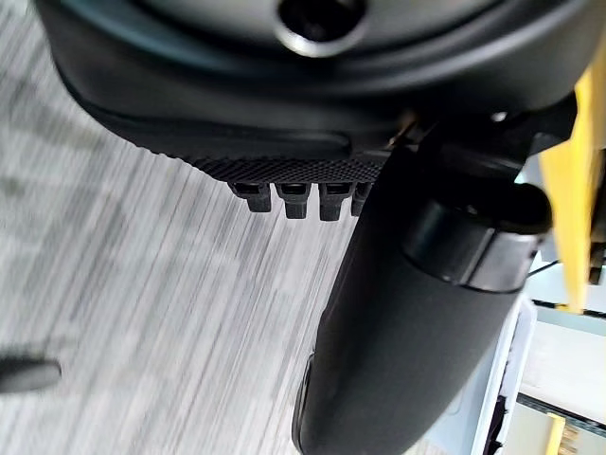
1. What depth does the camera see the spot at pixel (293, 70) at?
4.4cm
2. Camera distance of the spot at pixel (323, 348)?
7.9cm
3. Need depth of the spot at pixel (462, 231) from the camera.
5.1cm
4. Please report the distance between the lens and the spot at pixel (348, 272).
7.0cm
